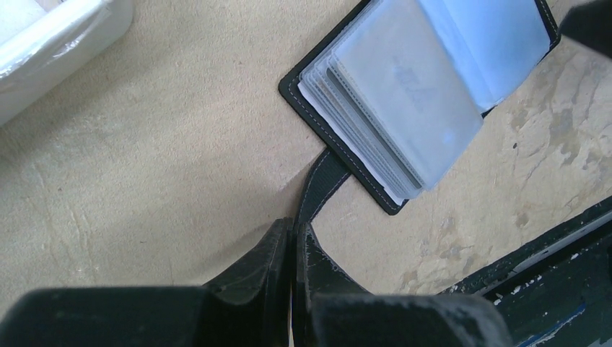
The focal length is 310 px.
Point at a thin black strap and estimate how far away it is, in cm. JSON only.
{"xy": [328, 175], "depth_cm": 16.9}
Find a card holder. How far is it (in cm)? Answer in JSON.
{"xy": [287, 86], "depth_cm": 15.0}
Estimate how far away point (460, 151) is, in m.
0.178
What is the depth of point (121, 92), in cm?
12.9
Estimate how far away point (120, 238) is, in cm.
14.2
